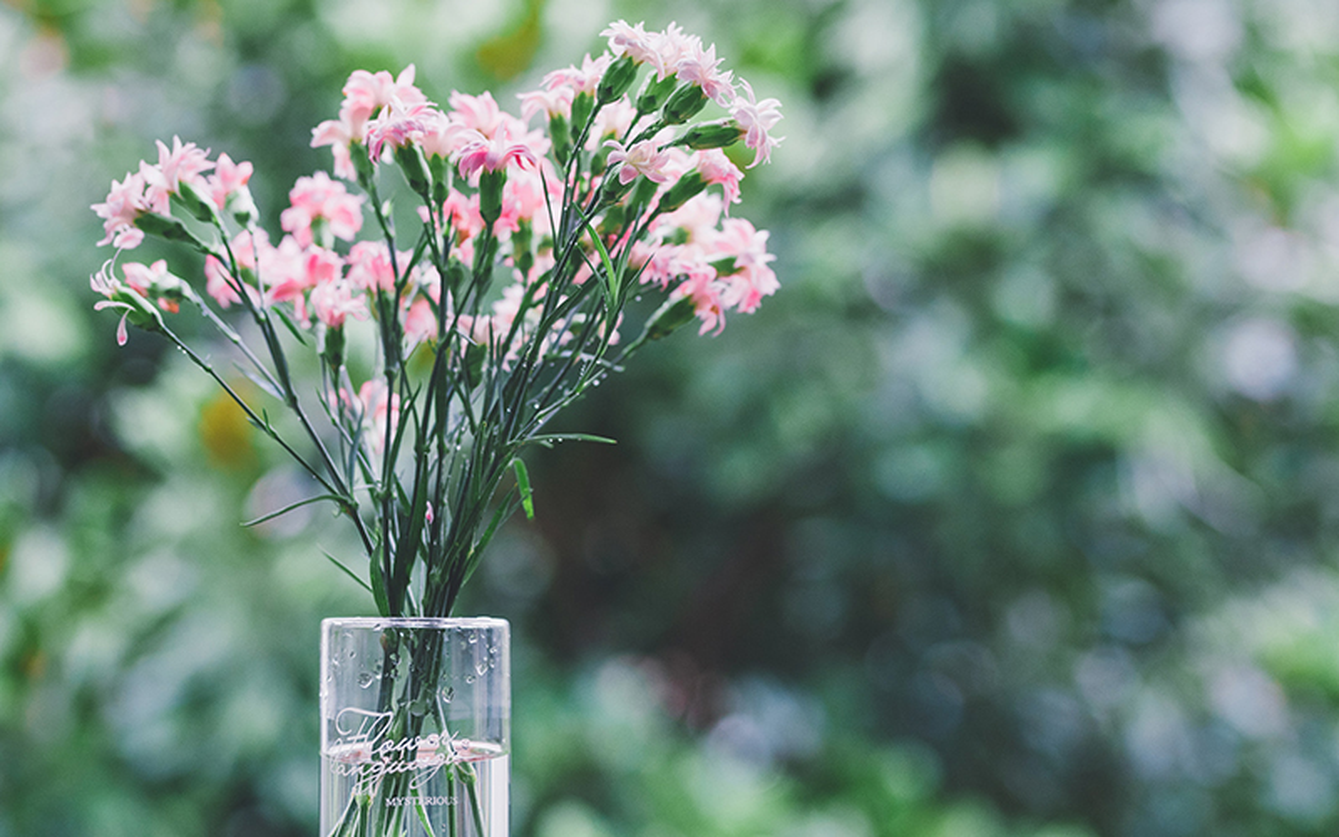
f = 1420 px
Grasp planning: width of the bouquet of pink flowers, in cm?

I'd say 25.6 centimeters.

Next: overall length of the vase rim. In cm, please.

That's around 7.3 centimeters.

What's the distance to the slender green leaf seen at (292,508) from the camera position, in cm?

It's 54.4 centimeters away.

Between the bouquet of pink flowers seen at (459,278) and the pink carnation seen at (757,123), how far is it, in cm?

Around 14.4 centimeters.

